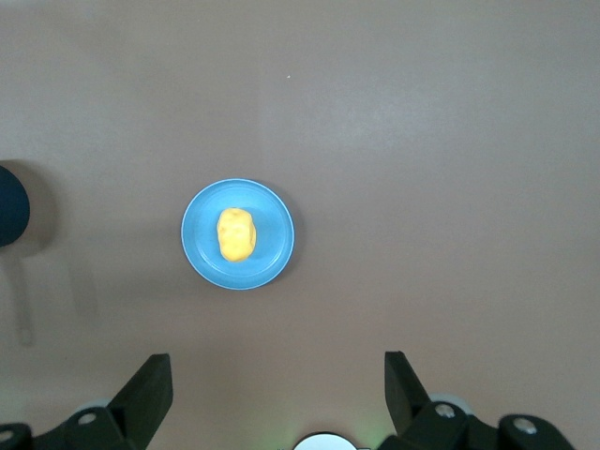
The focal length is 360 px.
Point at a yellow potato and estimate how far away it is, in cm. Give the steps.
Pixel: (236, 230)
Opposite edges: (236, 208), (236, 262)
Size in the image = 262 - 208 = 54 px
Physical size ≈ 9.0 cm
Distance from the camera = focal length * physical size / size in the image = 360 * 9.0 / 54 = 60.0 cm
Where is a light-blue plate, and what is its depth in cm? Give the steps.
Pixel: (236, 192)
Opposite edges: (182, 234), (293, 234)
Size in the image = 293 - 182 = 111 px
Physical size ≈ 19.6 cm
Distance from the camera = focal length * physical size / size in the image = 360 * 19.6 / 111 = 63.6 cm
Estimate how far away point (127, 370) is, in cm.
70.8
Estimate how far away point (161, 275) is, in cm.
67.2
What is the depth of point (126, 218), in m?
0.655
